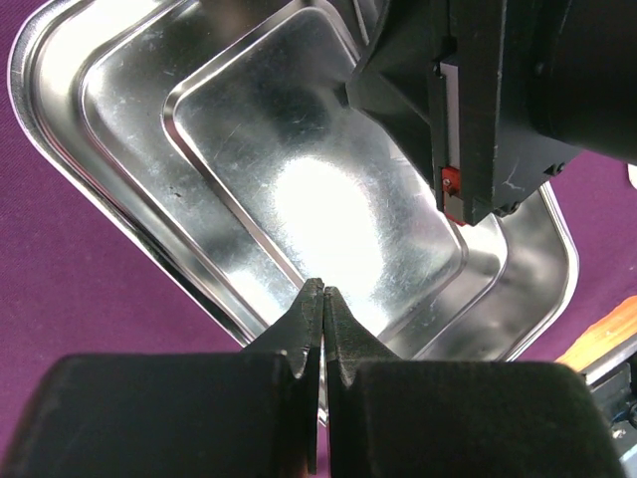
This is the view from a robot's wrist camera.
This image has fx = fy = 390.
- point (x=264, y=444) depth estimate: 3.2 cm
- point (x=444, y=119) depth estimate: 9.6 cm
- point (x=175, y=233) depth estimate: 17.5 cm
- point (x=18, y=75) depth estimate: 14.1 cm
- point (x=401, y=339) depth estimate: 23.4 cm
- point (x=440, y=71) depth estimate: 8.9 cm
